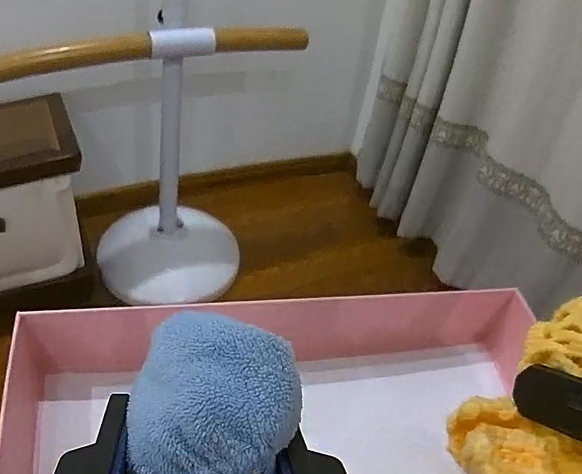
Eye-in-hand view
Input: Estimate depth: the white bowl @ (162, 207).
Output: I don't see the white bowl anywhere in the frame.
Input: Is the spot at pixel (114, 199) farther from the camera than the spot at pixel (116, 435), or is it the other way around?
Output: Looks like the spot at pixel (114, 199).
Input: Where in the image do you see a blue fleece cloth, and how far from the camera (in cm)?
Output: (216, 424), 8.5 centimeters
